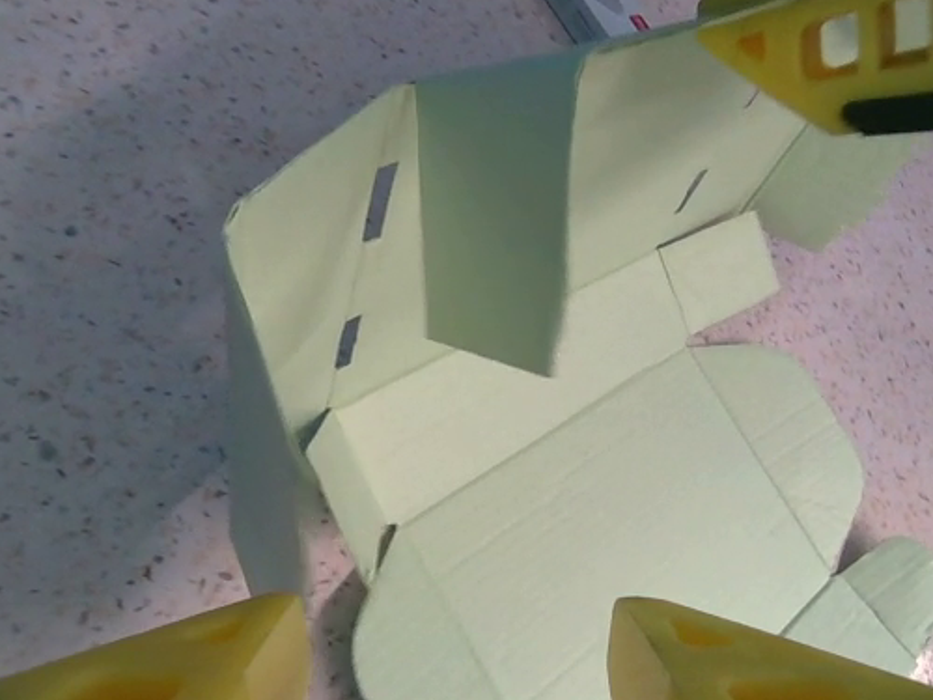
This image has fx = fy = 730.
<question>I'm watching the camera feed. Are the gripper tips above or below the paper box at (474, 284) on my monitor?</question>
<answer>In the image, the gripper tips are below the paper box at (474, 284).</answer>
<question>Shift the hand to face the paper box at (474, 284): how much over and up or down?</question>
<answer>Jog 2 mm right and 28 mm up.</answer>
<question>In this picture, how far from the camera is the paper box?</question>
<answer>That's 126 mm.</answer>
